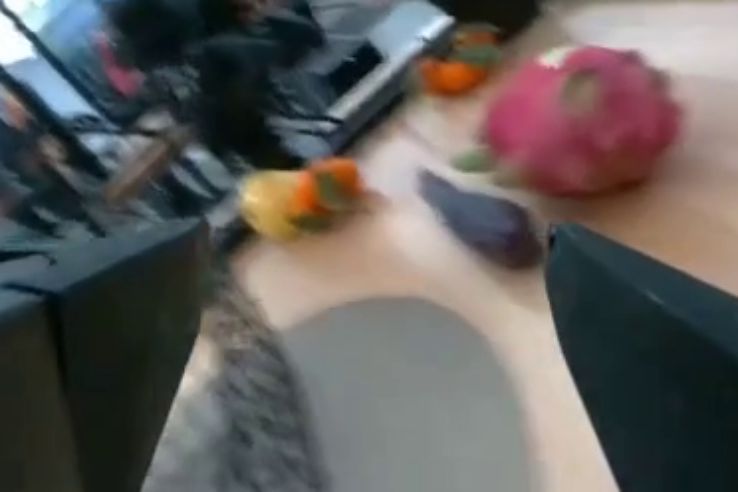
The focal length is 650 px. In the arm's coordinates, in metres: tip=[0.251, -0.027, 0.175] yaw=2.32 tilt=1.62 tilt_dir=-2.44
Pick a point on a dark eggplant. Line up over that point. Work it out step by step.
Dark eggplant: at (491, 221)
Spot straight below the gripper: below the picture
Offset right in the picture ≈ 0.008 m
Offset up in the picture ≈ 0.286 m
Picture right, in the arm's axes = (cos(yaw), sin(yaw)) = (cos(2.32), sin(2.32)) = (-0.681, 0.732)
Picture up, in the arm's axes = (-sin(yaw), cos(yaw)) = (-0.732, -0.681)
Move = offset right · picture right + offset up · picture up = 0.008 · (-0.681, 0.732) + 0.286 · (-0.732, -0.681) = (-0.215, -0.189) m
New position = tip + move = (0.251, -0.027) + (-0.215, -0.189) = (0.036, -0.216) m
Length of the move = √((-0.215)² + (-0.189)²) = 0.286 m
Lined up before moving (within 0.02 m)? 0.286 ≥ 0.02, so no
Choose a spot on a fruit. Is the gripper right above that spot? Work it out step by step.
Fruit: at (582, 122)
Spot straight below the gripper: below the picture
Offset right in the picture ≈ 0.084 m
Offset up in the picture ≈ 0.255 m
Picture right, in the arm's axes = (cos(yaw), sin(yaw)) = (cos(2.32), sin(2.32)) = (-0.681, 0.732)
Picture up, in the arm's axes = (-sin(yaw), cos(yaw)) = (-0.732, -0.681)
Move = offset right · picture right + offset up · picture up = 0.084 · (-0.681, 0.732) + 0.255 · (-0.732, -0.681) = (-0.244, -0.112) m
New position = tip + move = (0.251, -0.027) + (-0.244, -0.112) = (0.007, -0.139) m
Length of the move = √((-0.244)² + (-0.112)²) = 0.268 m
Lined up (within 0.02 m)? 0.268 ≥ 0.02, so no
